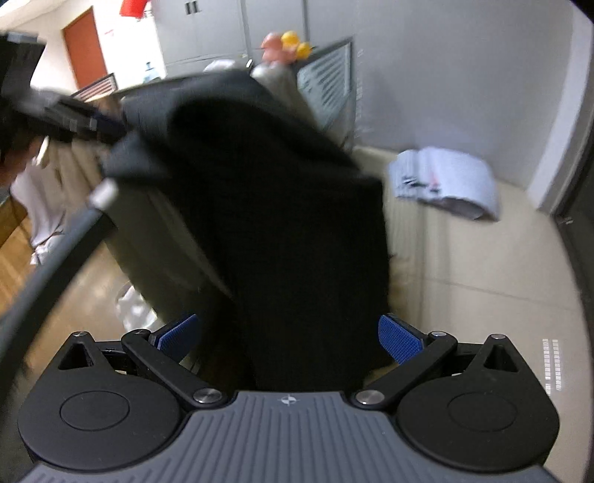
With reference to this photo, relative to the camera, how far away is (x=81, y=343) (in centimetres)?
7.1

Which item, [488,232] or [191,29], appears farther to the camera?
[191,29]

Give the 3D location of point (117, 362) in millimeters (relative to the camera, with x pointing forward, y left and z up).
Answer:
(79, 60, -39)

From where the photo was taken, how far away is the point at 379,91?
33.63 inches

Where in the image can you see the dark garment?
(290, 223)

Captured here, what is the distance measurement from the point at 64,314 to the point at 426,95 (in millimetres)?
1281

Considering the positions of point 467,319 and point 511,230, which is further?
point 511,230

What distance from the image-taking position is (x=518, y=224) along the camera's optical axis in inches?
27.57

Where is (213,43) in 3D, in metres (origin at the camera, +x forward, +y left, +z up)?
(1.729, 0.597, 1.671)

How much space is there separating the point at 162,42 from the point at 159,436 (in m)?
2.795

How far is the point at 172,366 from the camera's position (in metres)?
0.069

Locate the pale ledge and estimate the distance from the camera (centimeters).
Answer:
(483, 268), 60.8 centimeters

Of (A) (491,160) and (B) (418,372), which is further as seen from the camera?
(A) (491,160)

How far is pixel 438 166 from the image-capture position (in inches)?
33.46

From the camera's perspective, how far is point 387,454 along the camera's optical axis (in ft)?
0.129

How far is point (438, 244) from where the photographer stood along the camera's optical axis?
0.671 meters

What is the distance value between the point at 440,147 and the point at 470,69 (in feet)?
1.151

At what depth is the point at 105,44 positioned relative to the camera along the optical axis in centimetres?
183.7

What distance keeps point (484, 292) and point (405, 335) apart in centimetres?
63.2
